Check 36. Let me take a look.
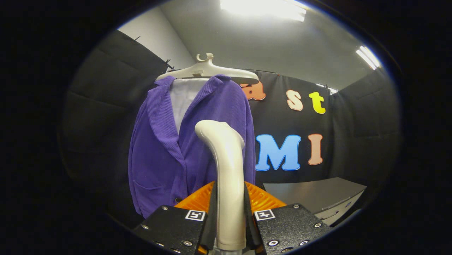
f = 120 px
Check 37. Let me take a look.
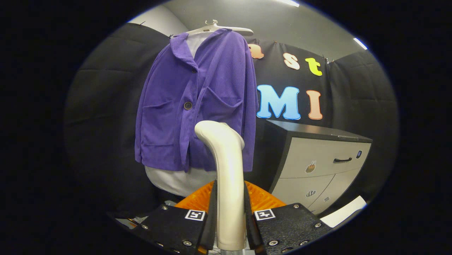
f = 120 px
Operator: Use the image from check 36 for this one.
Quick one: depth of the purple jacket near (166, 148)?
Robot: 22.3 cm
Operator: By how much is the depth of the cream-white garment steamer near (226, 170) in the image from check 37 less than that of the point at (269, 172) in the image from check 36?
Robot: 62.8 cm
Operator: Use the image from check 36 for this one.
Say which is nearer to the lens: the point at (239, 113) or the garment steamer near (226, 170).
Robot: The garment steamer near (226, 170)
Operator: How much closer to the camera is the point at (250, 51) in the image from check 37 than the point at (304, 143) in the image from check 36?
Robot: 48.6 cm
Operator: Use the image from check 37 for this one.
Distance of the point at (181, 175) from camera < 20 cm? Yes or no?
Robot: No
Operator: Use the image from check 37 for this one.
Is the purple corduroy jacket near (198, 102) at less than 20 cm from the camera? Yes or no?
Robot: No
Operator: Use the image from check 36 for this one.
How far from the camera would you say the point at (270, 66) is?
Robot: 229.7 cm
